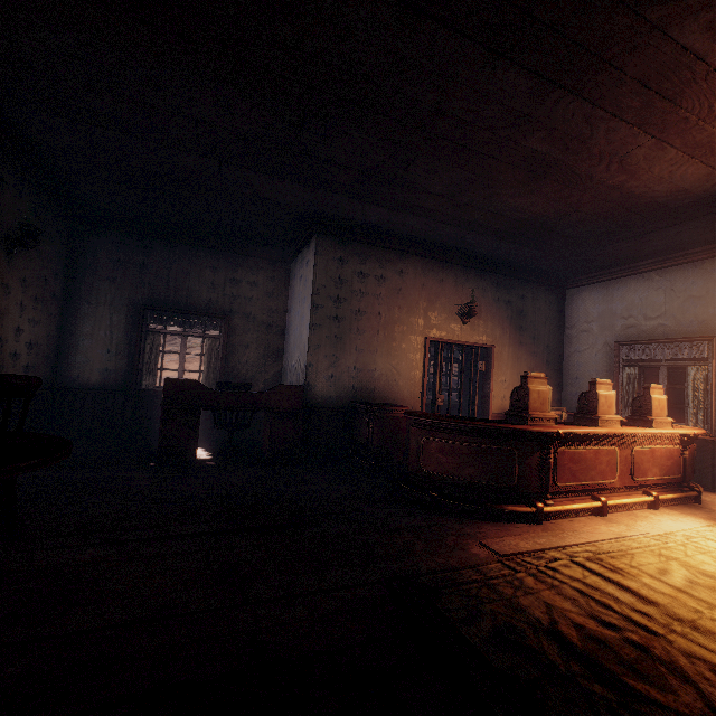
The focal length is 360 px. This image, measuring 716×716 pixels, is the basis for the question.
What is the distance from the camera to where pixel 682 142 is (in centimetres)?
357

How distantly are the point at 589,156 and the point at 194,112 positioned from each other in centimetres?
418

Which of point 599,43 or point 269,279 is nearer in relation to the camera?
point 599,43

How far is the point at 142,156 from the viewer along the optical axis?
14.6 feet

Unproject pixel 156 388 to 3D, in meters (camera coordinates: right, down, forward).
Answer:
(-3.78, 0.58, 6.70)

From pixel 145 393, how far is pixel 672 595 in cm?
737

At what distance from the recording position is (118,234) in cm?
657

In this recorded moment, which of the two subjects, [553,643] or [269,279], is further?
[269,279]

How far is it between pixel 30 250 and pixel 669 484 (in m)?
9.30

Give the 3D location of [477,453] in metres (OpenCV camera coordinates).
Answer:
(1.30, 1.04, 3.90)

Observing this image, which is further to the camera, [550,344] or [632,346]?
[550,344]

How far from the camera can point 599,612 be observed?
2211mm

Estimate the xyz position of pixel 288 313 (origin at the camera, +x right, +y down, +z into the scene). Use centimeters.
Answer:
(-149, -94, 762)

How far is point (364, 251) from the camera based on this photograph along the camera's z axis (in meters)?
6.31

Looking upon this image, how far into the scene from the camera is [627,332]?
275 inches

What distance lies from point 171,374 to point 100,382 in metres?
9.78

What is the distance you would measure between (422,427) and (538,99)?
3.46m

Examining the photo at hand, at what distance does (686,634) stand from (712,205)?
17.1 feet

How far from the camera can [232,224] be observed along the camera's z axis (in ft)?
20.9

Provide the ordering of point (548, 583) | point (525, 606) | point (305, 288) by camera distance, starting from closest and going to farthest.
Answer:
point (525, 606)
point (548, 583)
point (305, 288)

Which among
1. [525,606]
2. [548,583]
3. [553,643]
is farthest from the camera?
[548,583]

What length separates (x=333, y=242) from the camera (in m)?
6.09

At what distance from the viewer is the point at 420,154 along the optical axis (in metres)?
4.06
